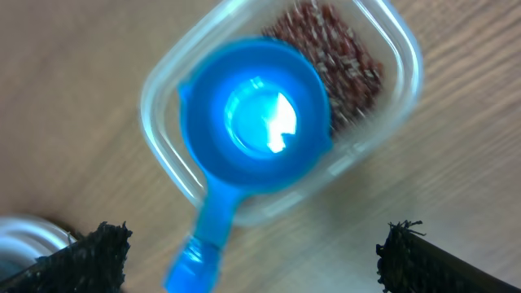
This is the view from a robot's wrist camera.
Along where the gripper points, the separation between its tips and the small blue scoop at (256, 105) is 11 centimetres.
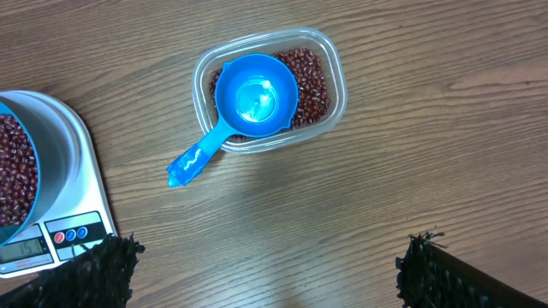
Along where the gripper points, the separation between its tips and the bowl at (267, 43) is 25 centimetres.
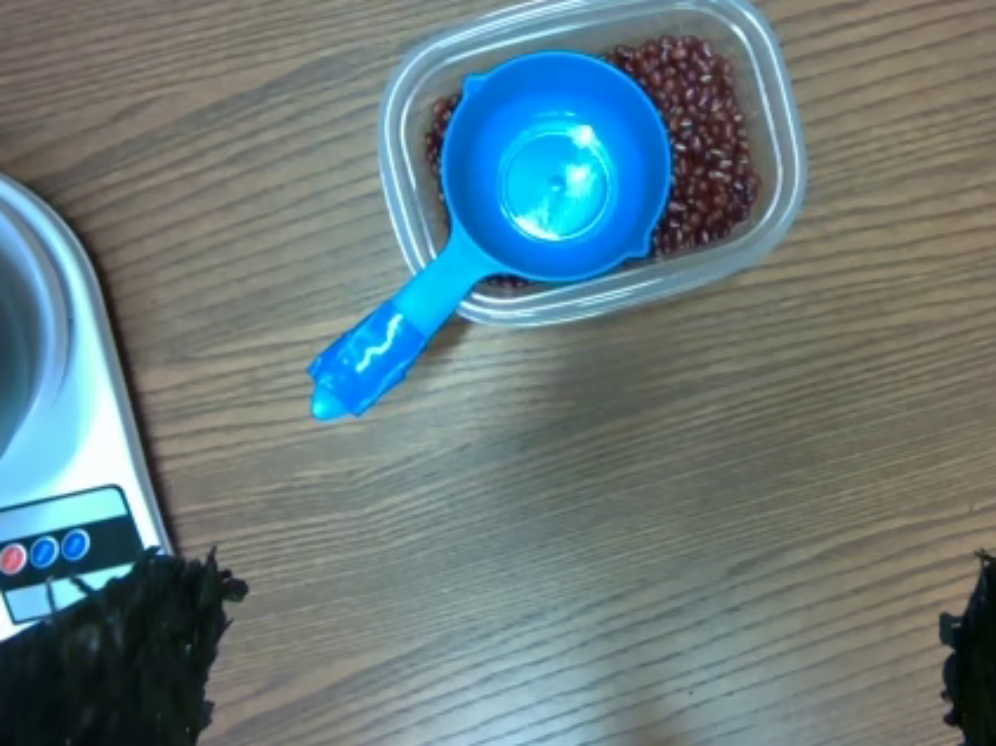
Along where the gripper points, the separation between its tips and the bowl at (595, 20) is 25 centimetres.
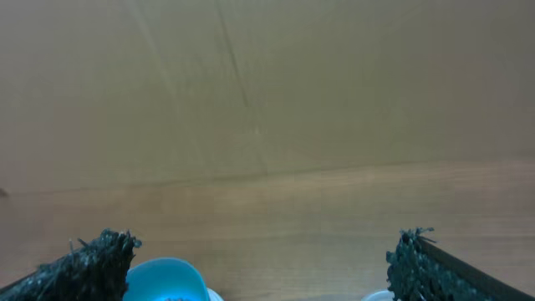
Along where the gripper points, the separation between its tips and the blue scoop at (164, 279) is 19 centimetres.
